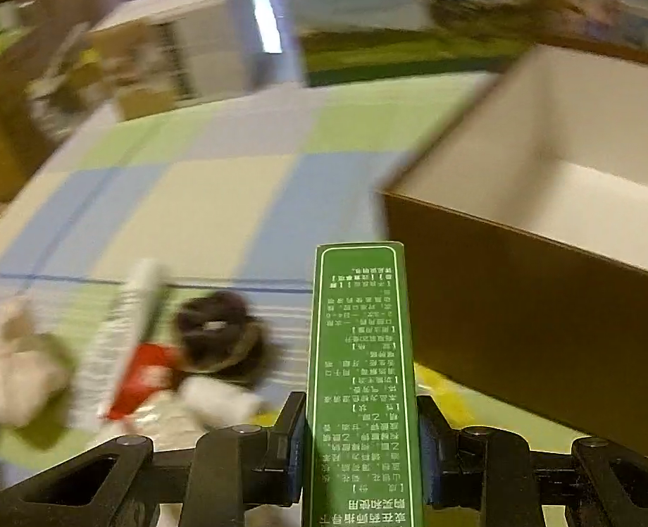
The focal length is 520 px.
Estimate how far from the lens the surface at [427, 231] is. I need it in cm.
22.5cm
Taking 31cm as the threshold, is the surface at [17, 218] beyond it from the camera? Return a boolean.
true
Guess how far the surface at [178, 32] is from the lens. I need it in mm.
567mm
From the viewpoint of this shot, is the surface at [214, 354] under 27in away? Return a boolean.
true
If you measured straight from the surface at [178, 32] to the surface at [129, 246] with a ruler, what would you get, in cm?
28.1cm
